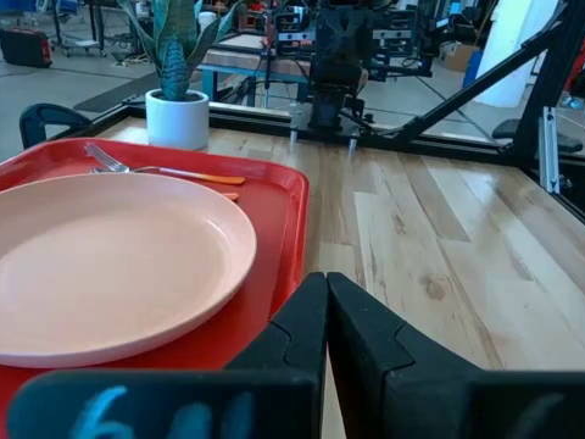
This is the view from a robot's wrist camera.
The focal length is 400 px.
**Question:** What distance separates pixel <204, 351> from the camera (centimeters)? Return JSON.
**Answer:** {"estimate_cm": 27.4}

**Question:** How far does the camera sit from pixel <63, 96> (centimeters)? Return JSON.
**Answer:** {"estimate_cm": 393.5}

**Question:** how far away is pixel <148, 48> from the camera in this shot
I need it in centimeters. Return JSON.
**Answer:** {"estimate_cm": 56.4}

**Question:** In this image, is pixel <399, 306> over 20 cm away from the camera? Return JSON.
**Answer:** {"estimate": true}

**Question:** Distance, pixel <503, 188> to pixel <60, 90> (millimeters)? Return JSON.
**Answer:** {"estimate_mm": 4610}

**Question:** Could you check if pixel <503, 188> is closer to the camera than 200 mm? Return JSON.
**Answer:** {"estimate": false}

